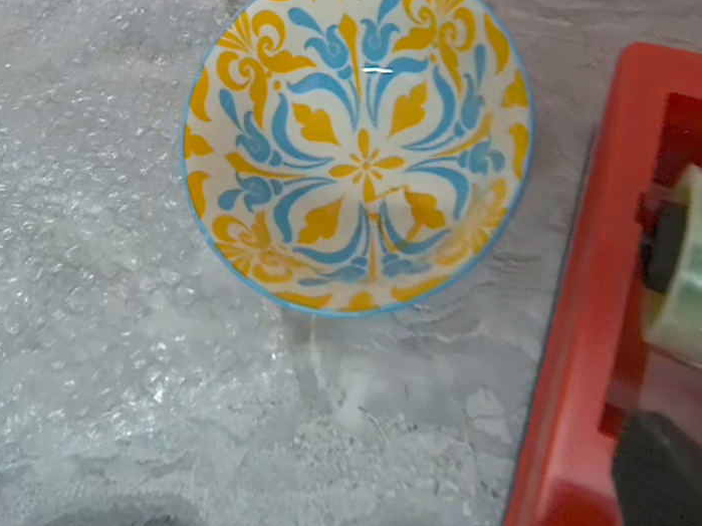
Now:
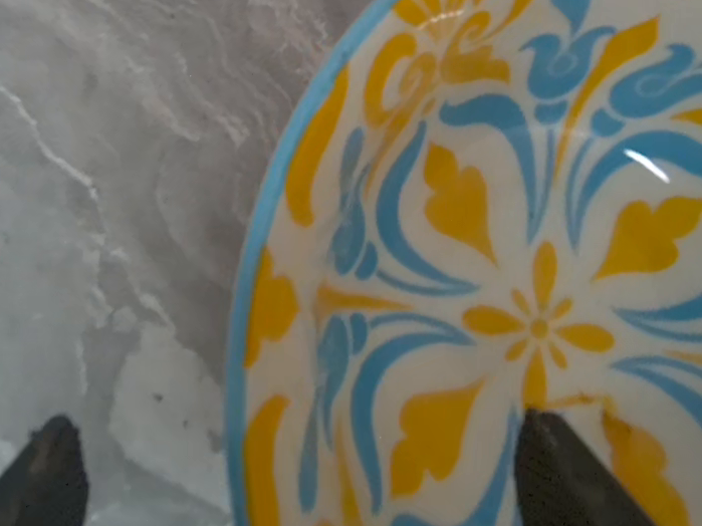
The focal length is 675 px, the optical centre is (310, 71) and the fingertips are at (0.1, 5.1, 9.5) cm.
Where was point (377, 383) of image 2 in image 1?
[290, 207]
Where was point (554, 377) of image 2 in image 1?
[377, 184]
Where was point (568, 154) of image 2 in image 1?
[362, 87]
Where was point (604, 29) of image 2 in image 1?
[332, 27]
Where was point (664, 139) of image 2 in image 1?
[396, 62]
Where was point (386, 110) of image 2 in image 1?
[240, 83]
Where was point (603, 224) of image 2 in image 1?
[387, 111]
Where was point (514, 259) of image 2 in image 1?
[348, 140]
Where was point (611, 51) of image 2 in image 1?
[345, 34]
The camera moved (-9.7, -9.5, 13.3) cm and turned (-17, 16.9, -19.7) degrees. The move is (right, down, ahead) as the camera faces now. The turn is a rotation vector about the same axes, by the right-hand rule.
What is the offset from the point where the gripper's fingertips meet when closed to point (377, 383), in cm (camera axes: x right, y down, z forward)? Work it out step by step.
In image 1: (290, 207)
Lens distortion: small
Without the rotation = (290, 207) rotated by (17, -16.9, 19.7) degrees = (74, -42)
Parallax in y = -42 - 383 = -425 px
Pixels from centre = -42 - 71 = -113 px
Depth = (focal length * move down - pixels from centre * move ahead) / parallax = (675 * (-9.5) - (-113) * 13.3) / (-425) = (-6412.5 - (-1502.9)) / (-425) = -4909.6 / (-425) = 11.6 cm
Right of the camera ~ 1.2 cm
Down from the camera ~ 5.0 cm
From the fingertips = (right, down, depth) - fingertips = (1.2, 5.0, 11.6) - (0.1, 5.1, 9.5) = (1.1, -0.1, 2.1) cm
Is that point where the fingertips would close? no
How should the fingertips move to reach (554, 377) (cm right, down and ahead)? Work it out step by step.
In image 1: (377, 184)
Lens distortion: small
Without the rotation = (377, 184) rotated by (17, -16.9, 19.7) degrees = (171, -34)
Parallax in y = -34 - 377 = -411 px
Pixels from centre = -34 - 71 = -105 px
Depth = (focal length * move down - pixels from centre * move ahead) / parallax = (675 * (-9.5) - (-105) * 13.3) / (-411) = (-6412.5 - (-1396.5)) / (-411) = -5016 / (-411) = 12.2 cm
Right of the camera ~ 4.4 cm
Down from the camera ~ 5.2 cm
From the fingertips = (right, down, depth) - fingertips = (4.4, 5.2, 12.2) - (0.1, 5.1, 9.5) = (4.3, 0.1, 2.7) cm
Is that point where the fingertips would close? no
